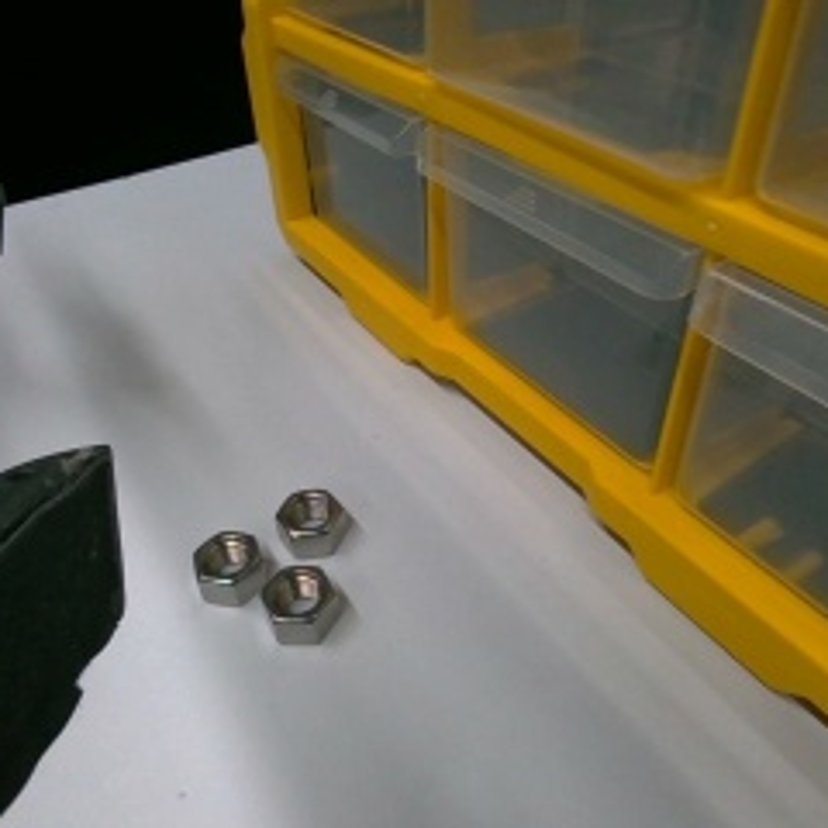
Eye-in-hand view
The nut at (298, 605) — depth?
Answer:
23.3 cm
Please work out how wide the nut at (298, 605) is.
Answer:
2.4 cm
